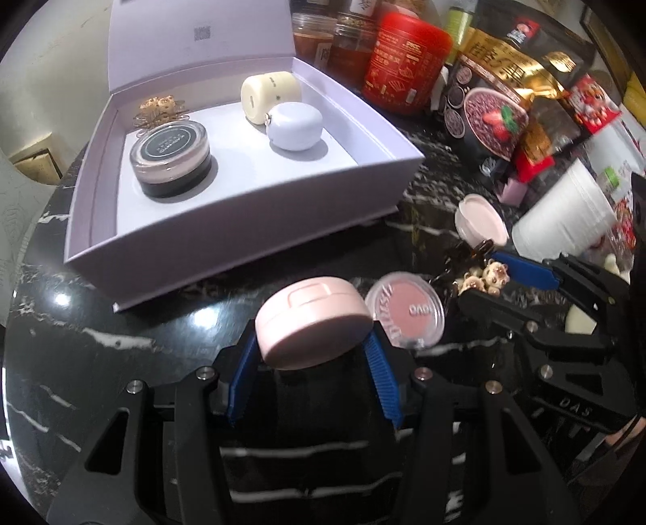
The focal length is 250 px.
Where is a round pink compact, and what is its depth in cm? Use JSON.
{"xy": [313, 321], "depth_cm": 8.5}
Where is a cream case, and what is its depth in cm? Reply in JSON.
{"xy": [269, 95], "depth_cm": 18.6}
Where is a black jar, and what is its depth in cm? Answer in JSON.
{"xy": [172, 160], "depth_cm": 14.2}
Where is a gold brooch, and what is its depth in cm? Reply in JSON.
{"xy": [160, 107], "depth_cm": 16.9}
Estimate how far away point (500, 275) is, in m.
0.122
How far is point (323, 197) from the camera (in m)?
0.135
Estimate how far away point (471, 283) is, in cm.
12.7
